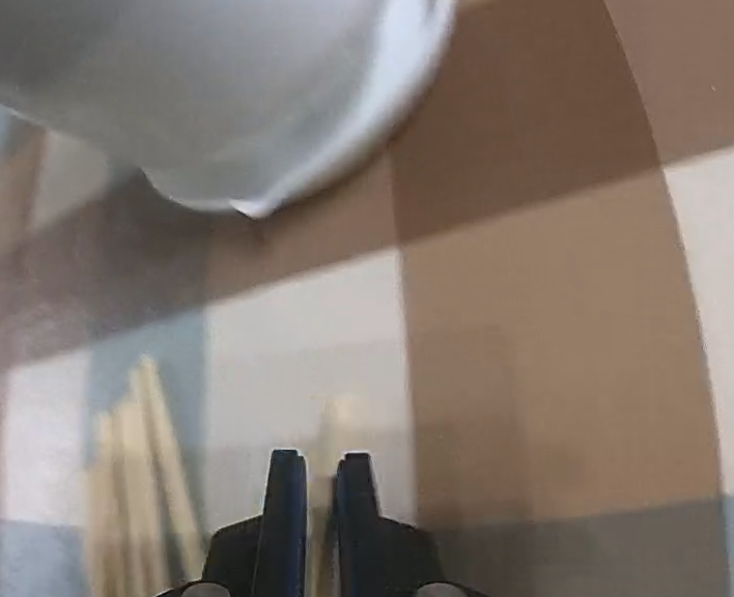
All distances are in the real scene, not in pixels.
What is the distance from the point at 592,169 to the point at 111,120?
0.103 meters

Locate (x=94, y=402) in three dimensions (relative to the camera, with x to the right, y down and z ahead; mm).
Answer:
(-94, 36, 206)

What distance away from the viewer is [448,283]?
0.142 metres

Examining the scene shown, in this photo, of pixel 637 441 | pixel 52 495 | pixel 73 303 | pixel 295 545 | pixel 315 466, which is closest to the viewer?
pixel 295 545

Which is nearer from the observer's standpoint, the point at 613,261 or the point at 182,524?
the point at 613,261

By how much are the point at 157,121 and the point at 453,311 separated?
7.6 cm

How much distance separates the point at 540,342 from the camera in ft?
0.416

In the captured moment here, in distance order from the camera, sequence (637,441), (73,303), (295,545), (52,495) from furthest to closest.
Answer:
(73,303), (52,495), (637,441), (295,545)

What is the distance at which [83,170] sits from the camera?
0.254m

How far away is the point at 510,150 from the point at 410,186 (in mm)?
27

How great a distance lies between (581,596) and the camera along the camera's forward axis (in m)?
0.107

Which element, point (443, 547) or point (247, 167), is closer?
point (443, 547)

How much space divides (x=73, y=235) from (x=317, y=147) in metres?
0.145

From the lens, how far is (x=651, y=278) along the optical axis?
0.384 ft

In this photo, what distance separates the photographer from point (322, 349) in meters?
0.157

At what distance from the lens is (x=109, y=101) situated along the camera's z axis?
11.8cm

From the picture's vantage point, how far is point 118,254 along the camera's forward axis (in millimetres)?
219

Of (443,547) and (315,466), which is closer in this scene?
(443,547)

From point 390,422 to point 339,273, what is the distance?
41mm

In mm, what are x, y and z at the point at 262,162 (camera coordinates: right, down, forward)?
(-24, -32, 148)

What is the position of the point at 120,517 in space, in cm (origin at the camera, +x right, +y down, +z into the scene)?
(-7.6, 6.9, 18.1)

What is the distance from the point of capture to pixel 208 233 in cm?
19.3
